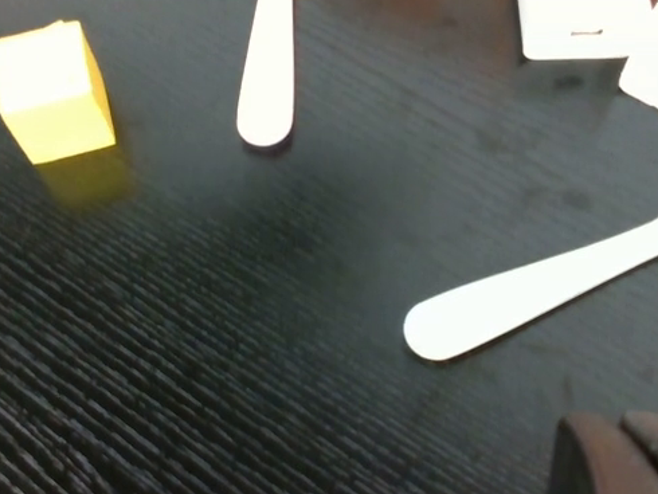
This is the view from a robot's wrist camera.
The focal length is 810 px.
So how far away from us is pixel <536, 112> in this picture?
=> 34 cm
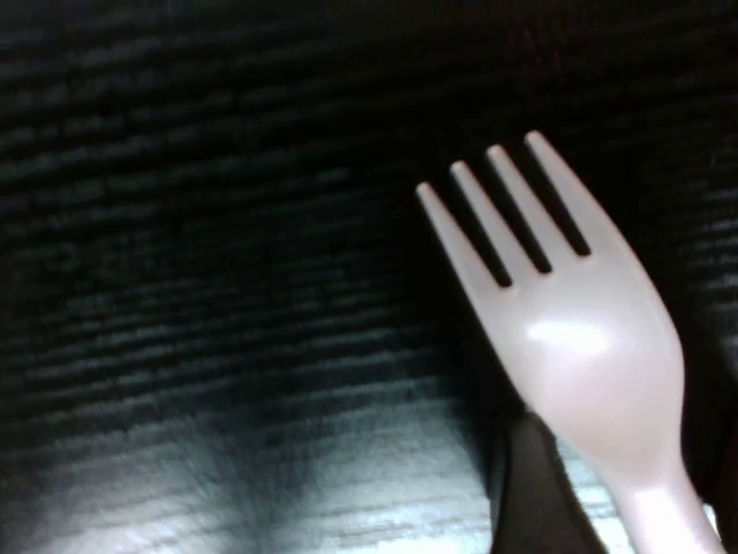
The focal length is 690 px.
So how far away from us is pixel <525, 439> in this picture?
=> 10 cm
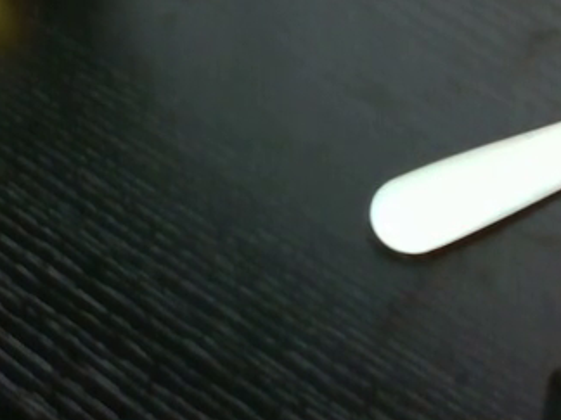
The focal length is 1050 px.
So how far away from us is pixel <279, 273> in this picture?
=> 29 cm
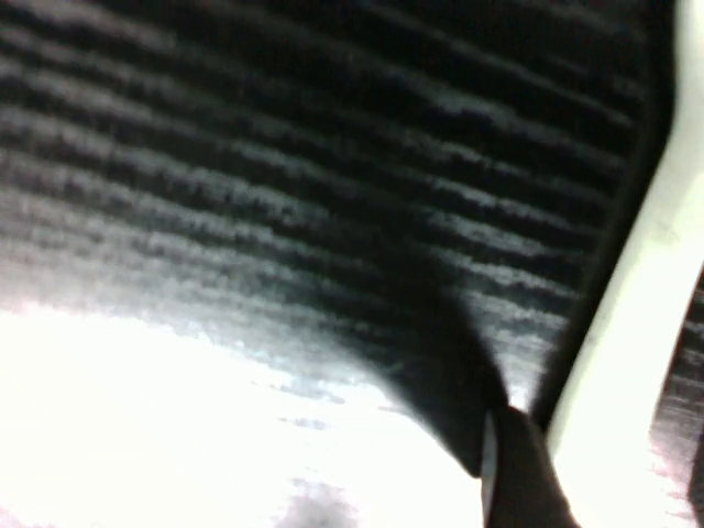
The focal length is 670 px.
So how far away from us is pixel <628, 360> in this picture?
=> 12 cm
